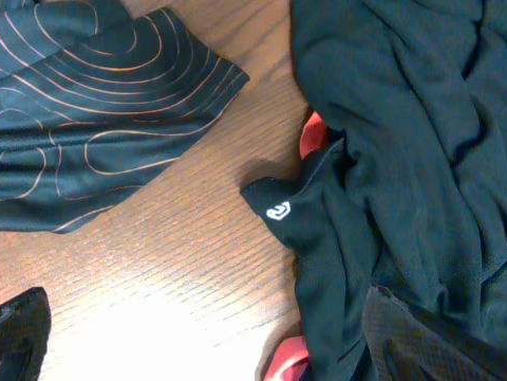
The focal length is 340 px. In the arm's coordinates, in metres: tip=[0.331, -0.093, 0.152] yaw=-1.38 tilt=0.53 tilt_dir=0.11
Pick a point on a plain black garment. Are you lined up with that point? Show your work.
Plain black garment: at (414, 217)
Where the gripper would land: (195, 258)
Offset right in the image ≈ 0.141 m
Offset up in the image ≈ 0.030 m
Image right, in the arm's axes = (cos(yaw), sin(yaw)) = (cos(-1.38), sin(-1.38)) = (0.190, -0.982)
Image up, in the arm's axes = (-sin(yaw), cos(yaw)) = (0.982, 0.190)
Move = offset right * image right + offset up * image up = 0.141 * (0.190, -0.982) + 0.030 * (0.982, 0.190) = (0.056, -0.133) m
Goal = tip + move = (0.331, -0.093) + (0.056, -0.133) = (0.387, -0.226) m
Length of the move = sqrt(0.056^2 + (-0.133)^2) = 0.144 m
Lined up (within 0.02 m)? 0.144 >= 0.02, so no
